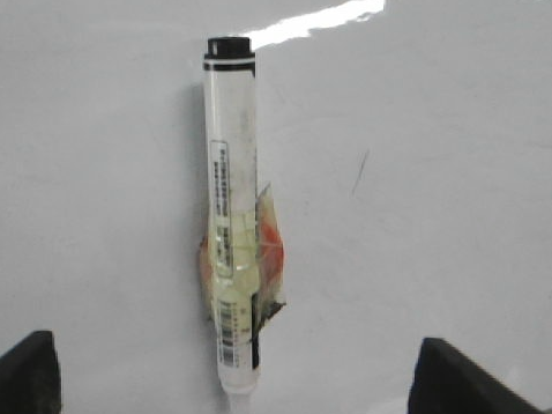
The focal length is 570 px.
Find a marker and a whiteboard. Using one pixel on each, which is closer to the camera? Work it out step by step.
Marker: pixel (230, 59), depth ≈ 15.7 cm
Whiteboard: pixel (433, 88), depth ≈ 19.9 cm
Compare the depths: 15.7 < 19.9
Closer: marker
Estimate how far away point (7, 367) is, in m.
0.10
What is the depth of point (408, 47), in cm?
19.4
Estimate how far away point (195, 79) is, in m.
0.19
